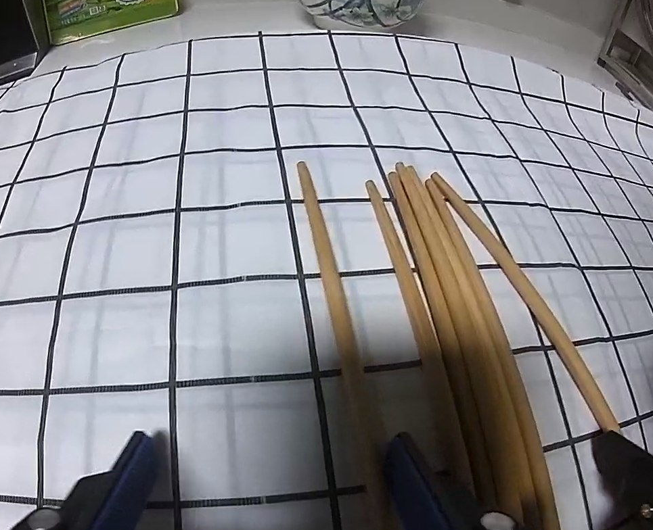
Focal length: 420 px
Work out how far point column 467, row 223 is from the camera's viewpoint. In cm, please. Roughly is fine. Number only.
18
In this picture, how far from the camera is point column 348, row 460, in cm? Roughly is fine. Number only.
12
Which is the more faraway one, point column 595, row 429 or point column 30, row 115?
point column 30, row 115
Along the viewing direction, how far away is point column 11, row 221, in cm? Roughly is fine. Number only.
16
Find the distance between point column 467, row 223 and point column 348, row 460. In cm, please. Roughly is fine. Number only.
12
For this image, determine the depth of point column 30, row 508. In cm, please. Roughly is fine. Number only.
9
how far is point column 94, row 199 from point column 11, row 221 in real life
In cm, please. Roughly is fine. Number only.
5
